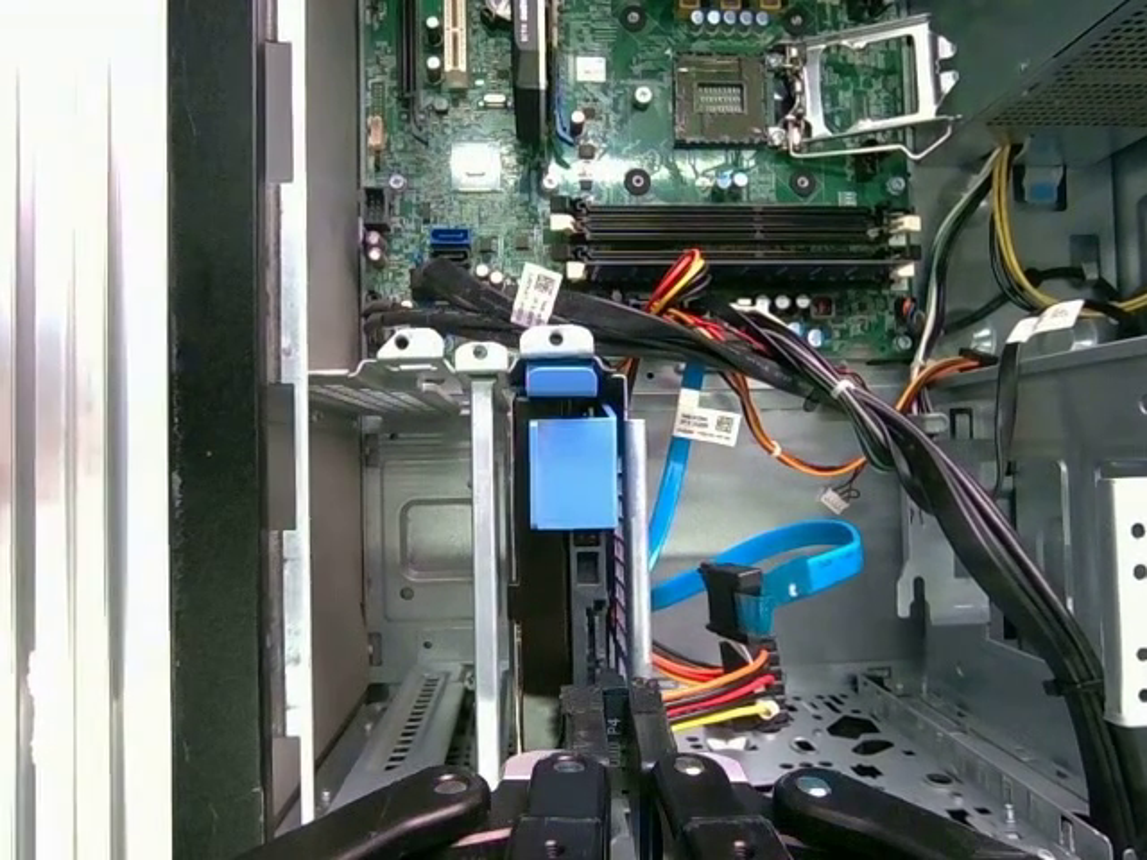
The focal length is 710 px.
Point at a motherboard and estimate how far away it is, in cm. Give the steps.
Location: (583, 138)
Edge pixels: (362, 180), (907, 180)
Apparent size = 907 - 362 = 545 px
Real size ≈ 24.2 cm
Distance = focal length * real size / apparent size = 710 * 24.2 / 545 = 31.5 cm
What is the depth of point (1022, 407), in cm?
24.8
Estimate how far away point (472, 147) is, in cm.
30.9
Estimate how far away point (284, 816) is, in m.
0.150
